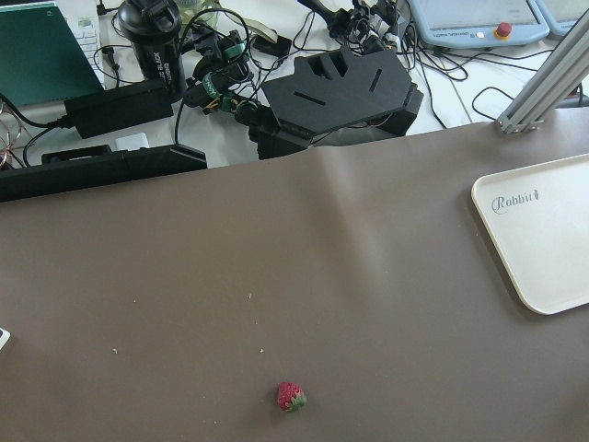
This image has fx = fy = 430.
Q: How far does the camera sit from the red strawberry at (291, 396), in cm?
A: Approximately 49.4 cm
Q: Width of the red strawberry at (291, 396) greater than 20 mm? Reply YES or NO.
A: YES
